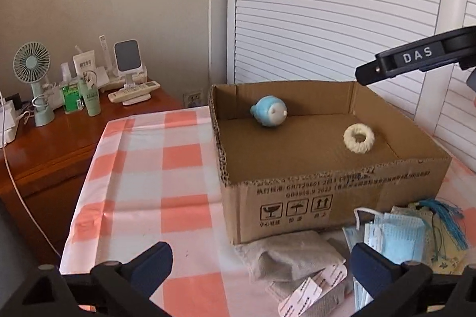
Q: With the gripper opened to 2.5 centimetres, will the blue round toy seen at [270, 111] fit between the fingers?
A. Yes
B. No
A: B. No
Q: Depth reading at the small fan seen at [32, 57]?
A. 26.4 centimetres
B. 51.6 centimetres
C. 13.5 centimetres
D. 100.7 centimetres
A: B. 51.6 centimetres
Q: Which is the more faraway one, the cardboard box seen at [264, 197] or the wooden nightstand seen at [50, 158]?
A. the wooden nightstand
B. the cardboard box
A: A. the wooden nightstand
